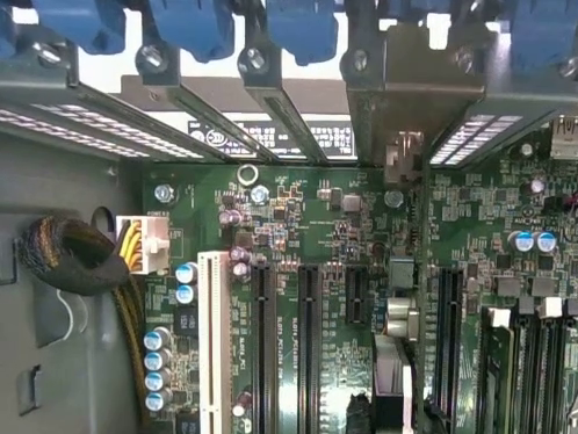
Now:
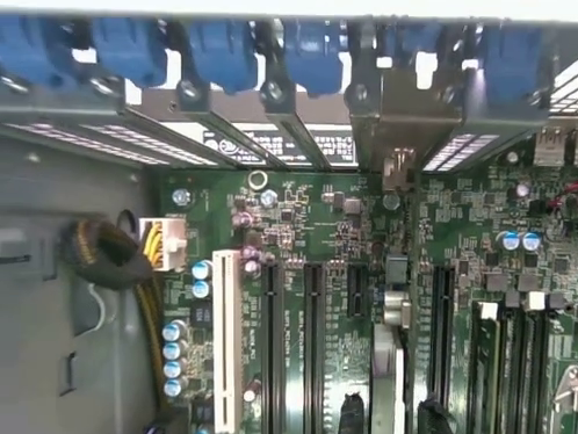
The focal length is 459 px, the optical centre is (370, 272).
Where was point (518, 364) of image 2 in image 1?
[531, 376]
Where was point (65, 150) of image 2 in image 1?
[26, 138]
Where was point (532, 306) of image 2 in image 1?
[548, 313]
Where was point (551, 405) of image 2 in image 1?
[568, 420]
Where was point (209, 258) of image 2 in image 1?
[194, 260]
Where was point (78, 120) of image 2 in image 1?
[25, 96]
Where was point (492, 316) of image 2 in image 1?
[504, 323]
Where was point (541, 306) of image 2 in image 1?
[558, 313]
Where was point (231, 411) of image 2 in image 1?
[218, 427]
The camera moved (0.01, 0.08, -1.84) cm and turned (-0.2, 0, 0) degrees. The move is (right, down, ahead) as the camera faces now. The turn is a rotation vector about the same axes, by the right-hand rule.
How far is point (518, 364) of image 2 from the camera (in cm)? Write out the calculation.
Match in image 1: (531, 376)
Lens distortion: small
Corrected for the turn = (531, 376) rotated by (0.2, 0, 0) degrees = (531, 374)
Shift in x = 531 - 518 = 13 px
Pixels from centre = 531 - 370 = 161 px
Depth = (focal length * move right - pixels from centre * move ahead) / shift = (459 * 0.01 - 161 * (-1.84)) / 13 = (4.59 - (-296.24)) / 13 = 300.83 / 13 = 23.1 cm
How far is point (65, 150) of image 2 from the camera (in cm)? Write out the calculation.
Match in image 1: (26, 138)
Lens distortion: small
Corrected for the turn = (26, 138) rotated by (0.2, 0, 0) degrees = (26, 136)
Shift in x = 26 - 65 = -39 px
Pixels from centre = 26 - 370 = -344 px
Depth = (focal length * move right - pixels from centre * move ahead) / shift = (459 * 0.01 - (-344) * (-1.84)) / (-39) = (4.59 - 632.96) / (-39) = -628.37 / (-39) = 16.1 cm
